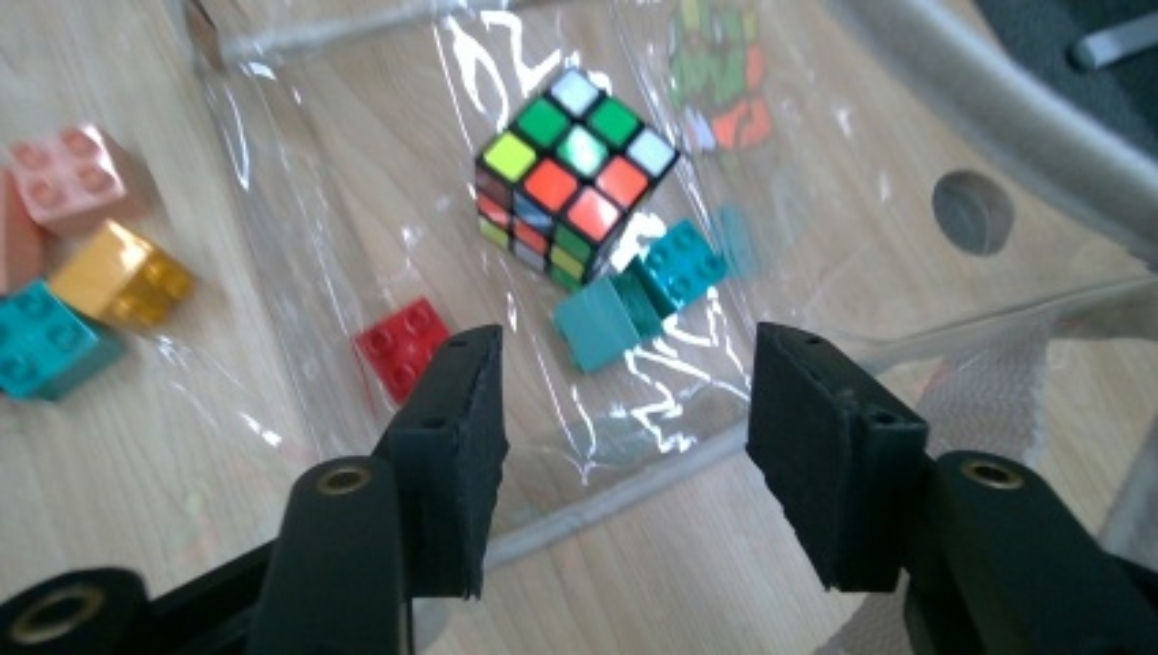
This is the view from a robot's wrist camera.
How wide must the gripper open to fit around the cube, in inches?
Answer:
2.2
